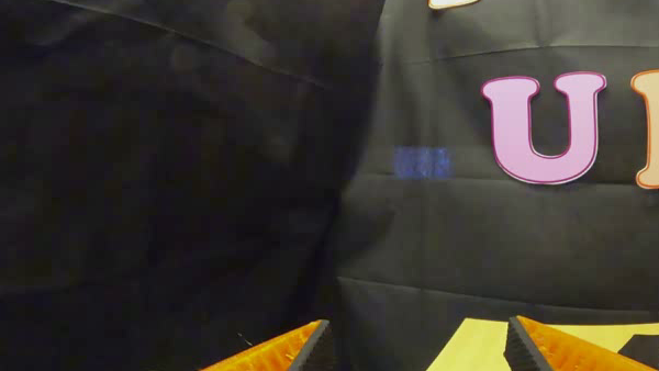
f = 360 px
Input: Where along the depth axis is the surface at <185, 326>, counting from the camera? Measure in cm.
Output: 49.3 centimetres
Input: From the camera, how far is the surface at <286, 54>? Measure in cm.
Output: 61.6 centimetres
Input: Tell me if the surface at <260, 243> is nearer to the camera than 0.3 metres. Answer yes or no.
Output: No
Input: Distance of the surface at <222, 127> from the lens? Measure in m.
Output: 0.526 metres
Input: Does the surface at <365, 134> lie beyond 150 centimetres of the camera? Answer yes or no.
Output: No
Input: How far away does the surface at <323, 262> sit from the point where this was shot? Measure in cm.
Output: 90.1 centimetres
